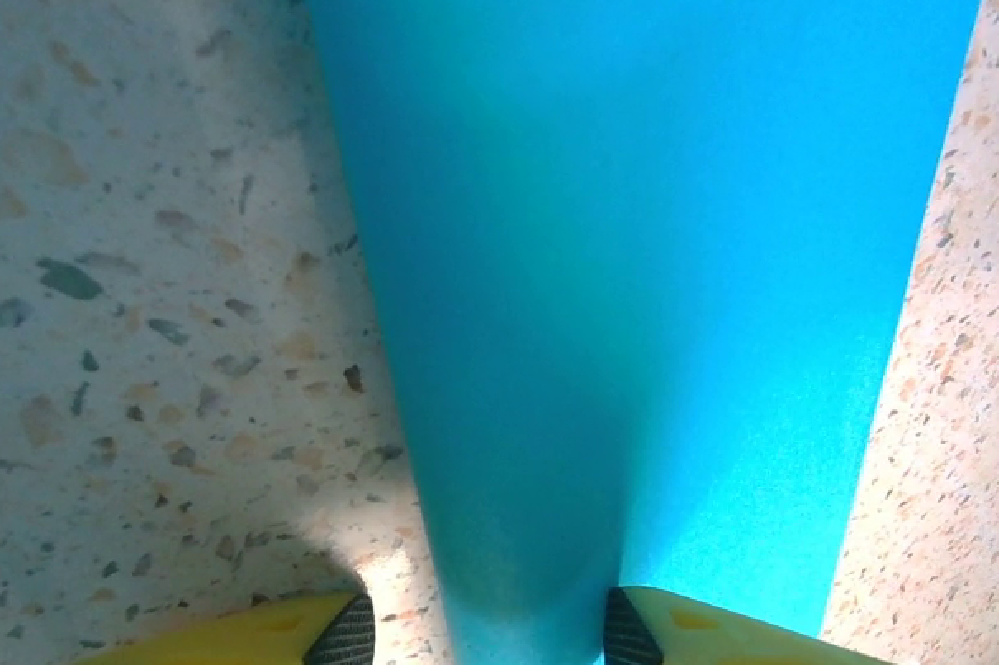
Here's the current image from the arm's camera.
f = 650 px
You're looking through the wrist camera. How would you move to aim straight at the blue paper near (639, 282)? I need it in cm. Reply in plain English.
Just 2.0cm to the right and 4.7cm up.
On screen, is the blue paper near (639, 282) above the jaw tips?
Yes.
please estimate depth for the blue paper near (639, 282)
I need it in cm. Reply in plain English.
I'd say 8.2cm.
